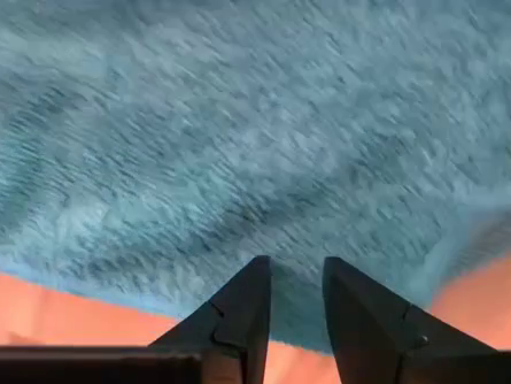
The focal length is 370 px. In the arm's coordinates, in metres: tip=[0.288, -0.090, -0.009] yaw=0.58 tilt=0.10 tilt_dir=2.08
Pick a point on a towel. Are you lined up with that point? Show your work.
Towel: at (149, 139)
Where the gripper would land: (302, 270)
Offset right in the picture ≈ -0.044 m
Offset up in the picture ≈ 0.039 m
Picture right, in the arm's axes = (cos(yaw), sin(yaw)) = (cos(0.58), sin(0.58)) = (0.836, 0.548)
Picture up, in the arm's axes = (-sin(yaw), cos(yaw)) = (-0.548, 0.836)
Move = offset right · picture right + offset up · picture up = -0.044 · (0.836, 0.548) + 0.039 · (-0.548, 0.836) = (-0.058, 0.008) m
Goal = tip + move = (0.288, -0.090) + (-0.058, 0.008) = (0.230, -0.082) m
Distance to move = √((-0.058)² + 0.008²) = 0.059 m
Lined up (within 0.02 m)? 0.059 ≥ 0.02, so no
